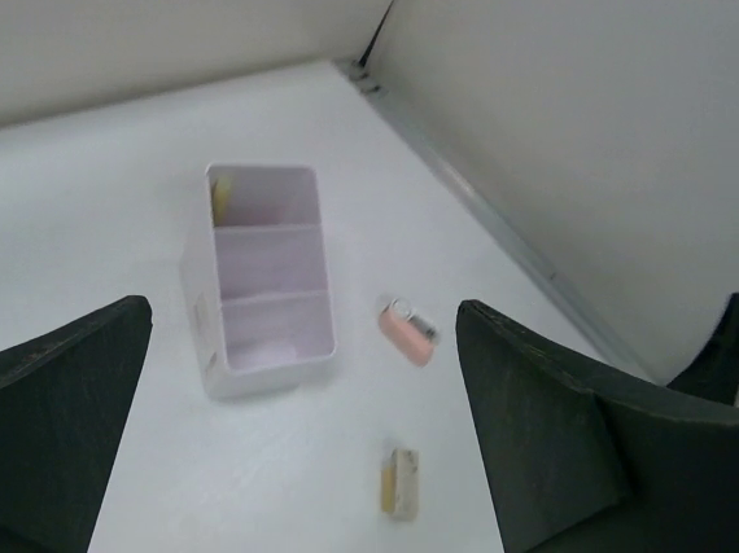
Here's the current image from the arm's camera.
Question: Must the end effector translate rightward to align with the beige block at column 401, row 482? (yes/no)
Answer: yes

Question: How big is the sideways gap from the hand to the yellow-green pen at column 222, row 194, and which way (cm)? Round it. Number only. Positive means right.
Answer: -7

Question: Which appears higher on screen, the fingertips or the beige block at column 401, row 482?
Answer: the fingertips

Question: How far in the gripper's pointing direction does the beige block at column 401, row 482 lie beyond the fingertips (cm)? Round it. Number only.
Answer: 4

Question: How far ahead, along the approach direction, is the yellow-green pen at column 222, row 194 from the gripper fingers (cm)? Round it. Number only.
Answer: 21

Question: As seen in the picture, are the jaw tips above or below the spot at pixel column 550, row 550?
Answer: above

